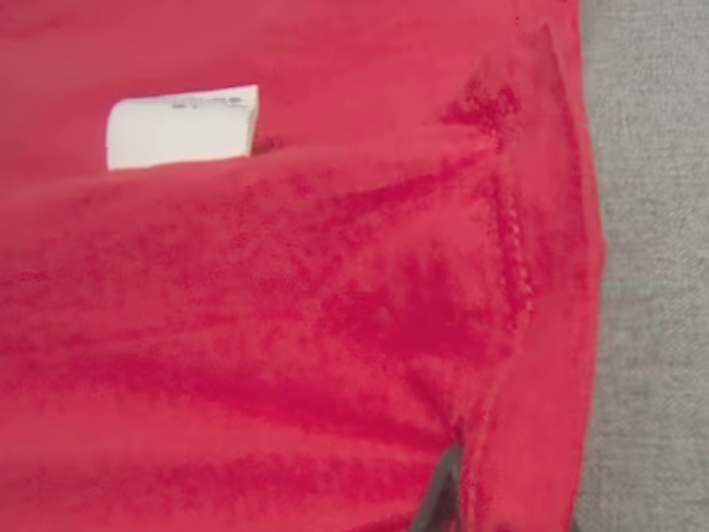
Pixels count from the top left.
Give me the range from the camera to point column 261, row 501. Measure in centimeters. ~10.3 centimeters.
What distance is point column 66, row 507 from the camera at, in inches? ~4.4 inches.
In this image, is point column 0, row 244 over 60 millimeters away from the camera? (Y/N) Y.
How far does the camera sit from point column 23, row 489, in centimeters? ~11.4 centimeters.
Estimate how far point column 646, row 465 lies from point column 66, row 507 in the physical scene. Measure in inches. ~3.5 inches.
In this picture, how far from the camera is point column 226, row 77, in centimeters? ~19.3 centimeters.
